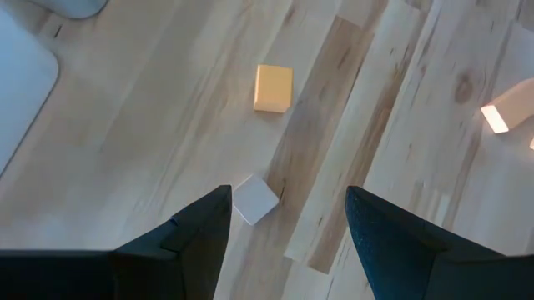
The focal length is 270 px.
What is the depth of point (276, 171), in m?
0.236
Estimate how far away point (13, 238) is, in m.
0.201
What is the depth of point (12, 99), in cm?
18.5
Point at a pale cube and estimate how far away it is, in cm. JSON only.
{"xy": [254, 200], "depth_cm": 20.3}
